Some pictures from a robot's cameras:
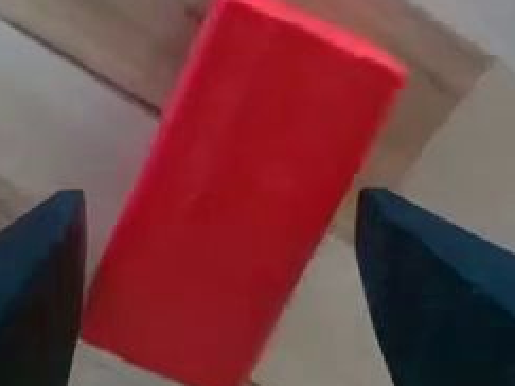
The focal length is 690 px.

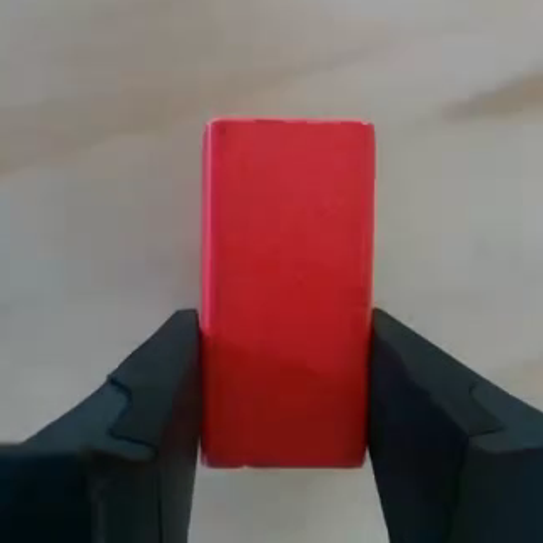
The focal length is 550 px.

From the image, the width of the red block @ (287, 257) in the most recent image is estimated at 3 cm.
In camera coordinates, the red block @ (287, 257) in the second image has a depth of 9 cm.
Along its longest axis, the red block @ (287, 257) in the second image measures 6 cm.
